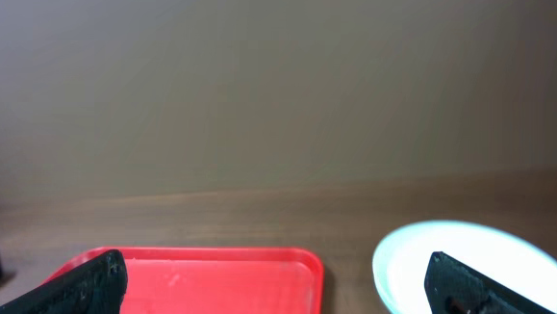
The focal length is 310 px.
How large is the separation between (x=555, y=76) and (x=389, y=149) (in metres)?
0.28

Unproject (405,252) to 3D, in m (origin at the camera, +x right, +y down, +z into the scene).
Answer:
(0.162, 0.122, 0.399)

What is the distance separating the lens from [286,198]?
0.62 metres

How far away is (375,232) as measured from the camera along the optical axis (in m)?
0.47

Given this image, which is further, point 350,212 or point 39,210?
point 39,210

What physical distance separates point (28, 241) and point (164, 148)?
0.32m

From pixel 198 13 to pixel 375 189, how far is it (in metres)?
0.46

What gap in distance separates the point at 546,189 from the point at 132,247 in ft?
2.29

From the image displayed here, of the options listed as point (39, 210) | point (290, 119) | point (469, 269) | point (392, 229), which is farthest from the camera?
point (39, 210)

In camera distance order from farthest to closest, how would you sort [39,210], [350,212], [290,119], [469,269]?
[39,210] → [290,119] → [350,212] → [469,269]

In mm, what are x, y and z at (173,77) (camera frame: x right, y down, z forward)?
(-208, -158, 613)

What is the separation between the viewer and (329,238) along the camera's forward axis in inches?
18.74

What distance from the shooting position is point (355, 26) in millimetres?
523

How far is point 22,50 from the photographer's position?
0.65m

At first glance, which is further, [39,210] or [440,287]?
[39,210]

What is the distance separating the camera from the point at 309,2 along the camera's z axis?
520mm

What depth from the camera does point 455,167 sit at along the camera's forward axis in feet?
1.93

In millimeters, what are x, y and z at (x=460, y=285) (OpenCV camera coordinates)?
(46, 32, 79)

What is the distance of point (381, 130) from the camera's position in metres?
0.58

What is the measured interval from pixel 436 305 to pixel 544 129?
61.5 centimetres

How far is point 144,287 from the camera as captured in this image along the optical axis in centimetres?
43.1

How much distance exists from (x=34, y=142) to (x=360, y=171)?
0.76m

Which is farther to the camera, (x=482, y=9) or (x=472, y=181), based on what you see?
(x=472, y=181)
